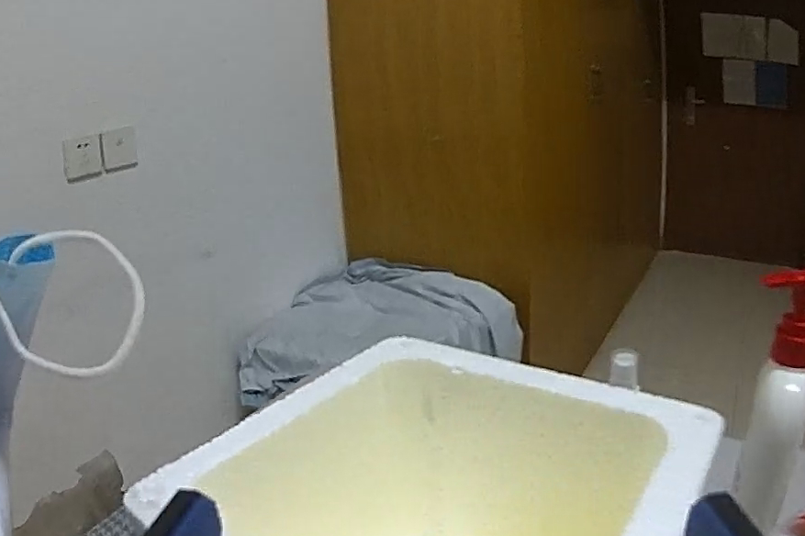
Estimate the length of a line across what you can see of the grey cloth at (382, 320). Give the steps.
Physical span ~ 66.7 cm
Opposite edges: (243, 345), (505, 298)
Span in pixels = sqrt((505 - 243)**2 + (345 - 298)**2) = 266 px
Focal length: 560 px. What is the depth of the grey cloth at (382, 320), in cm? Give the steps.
Distance from the camera = focal length * physical span / span in pixels = 560 * 66.7 / 266 = 140.4 cm
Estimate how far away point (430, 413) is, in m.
0.29
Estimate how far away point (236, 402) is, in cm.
137.3
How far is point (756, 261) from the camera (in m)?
3.38
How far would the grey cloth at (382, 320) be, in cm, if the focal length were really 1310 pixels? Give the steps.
Distance from the camera = focal length * physical span / span in pixels = 1310 * 66.7 / 266 = 328.5 cm
